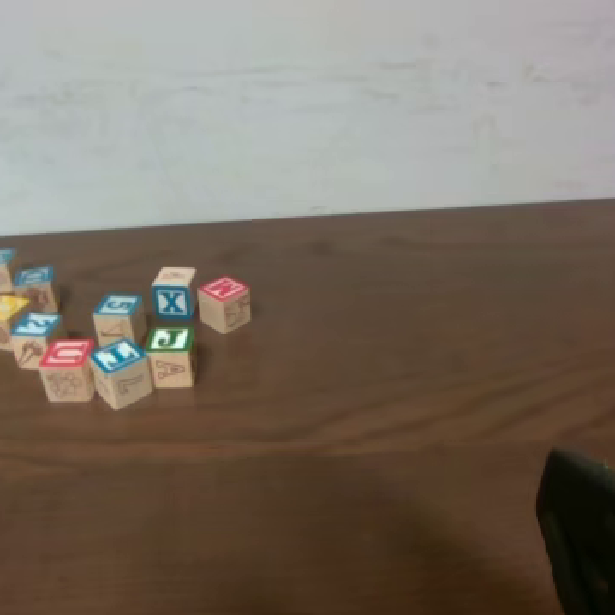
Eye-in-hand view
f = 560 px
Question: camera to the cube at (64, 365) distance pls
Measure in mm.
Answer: 359

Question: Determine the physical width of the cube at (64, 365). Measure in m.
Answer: 0.03

